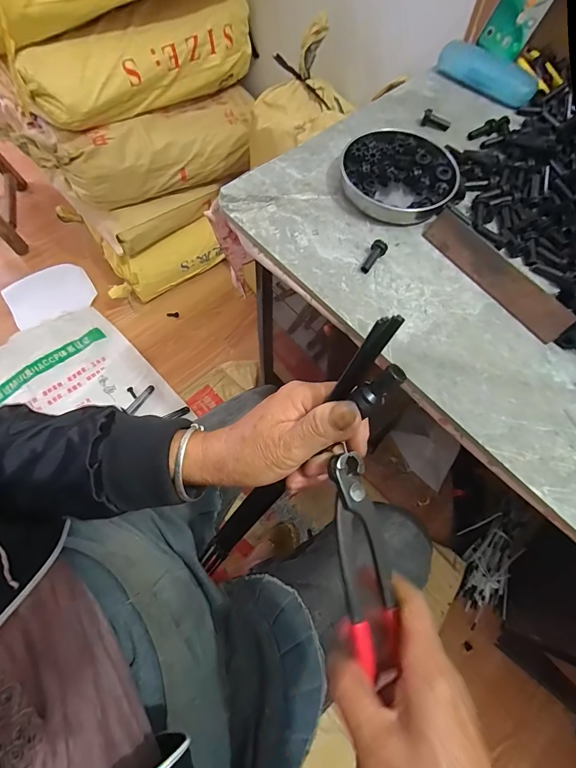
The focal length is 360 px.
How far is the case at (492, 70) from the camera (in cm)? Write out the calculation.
Edges: (441, 51), (534, 95)
Actual size ≈ 15.3 cm
Apparent size = √((534 - 441)² + (95 - 51)²) = 103 px
Distance from the camera = focal length × actual size / apparent size = 360 × 15.3 / 103 = 53.5 cm
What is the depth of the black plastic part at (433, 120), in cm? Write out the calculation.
Edges: (421, 118), (450, 124)
Actual size ≈ 4.2 cm
Apparent size = √((450 - 421)² + (124 - 118)²) = 30 px
Distance from the camera = focal length × actual size / apparent size = 360 × 4.2 / 30 = 50.4 cm
